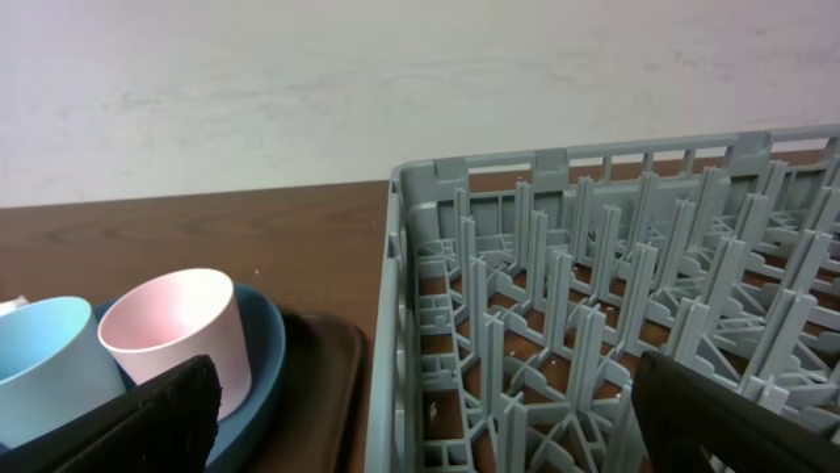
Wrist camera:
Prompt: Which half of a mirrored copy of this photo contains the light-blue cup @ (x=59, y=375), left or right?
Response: Right.

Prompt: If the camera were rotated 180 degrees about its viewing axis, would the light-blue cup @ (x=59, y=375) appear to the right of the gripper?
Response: Yes.

